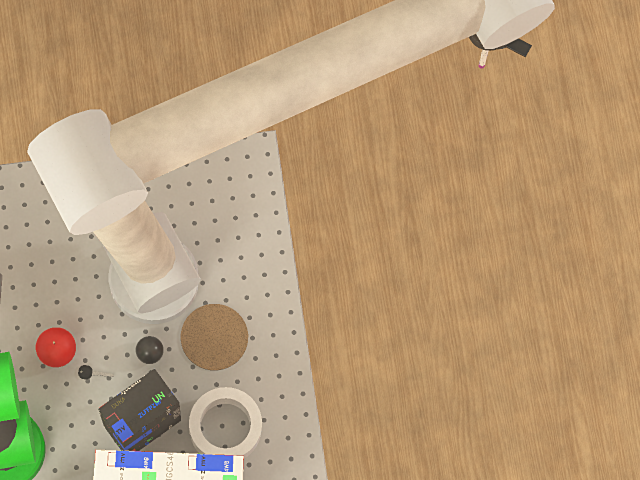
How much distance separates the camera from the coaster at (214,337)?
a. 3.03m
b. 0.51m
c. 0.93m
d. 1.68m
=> a.
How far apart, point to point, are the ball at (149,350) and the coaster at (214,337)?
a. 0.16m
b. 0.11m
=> b.
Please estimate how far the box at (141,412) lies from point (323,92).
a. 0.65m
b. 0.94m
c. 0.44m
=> a.
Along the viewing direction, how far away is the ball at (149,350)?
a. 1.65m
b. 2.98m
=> b.
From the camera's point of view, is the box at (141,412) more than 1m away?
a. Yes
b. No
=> a.
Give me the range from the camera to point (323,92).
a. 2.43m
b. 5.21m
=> a.
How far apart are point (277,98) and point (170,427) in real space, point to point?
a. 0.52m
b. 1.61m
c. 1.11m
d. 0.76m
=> d.
